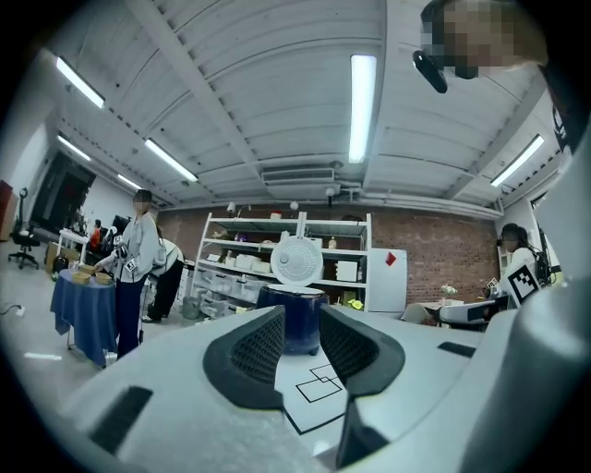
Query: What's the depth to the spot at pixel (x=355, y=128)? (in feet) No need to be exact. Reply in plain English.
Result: The camera is 4 ft from the spot at pixel (x=355, y=128).
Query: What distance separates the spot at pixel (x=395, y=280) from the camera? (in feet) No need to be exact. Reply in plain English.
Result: Close to 5 ft.
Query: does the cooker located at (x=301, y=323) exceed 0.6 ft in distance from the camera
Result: yes
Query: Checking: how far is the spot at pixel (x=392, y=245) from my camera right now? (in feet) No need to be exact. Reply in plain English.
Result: Roughly 7 ft.
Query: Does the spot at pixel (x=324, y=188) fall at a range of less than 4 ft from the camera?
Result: no
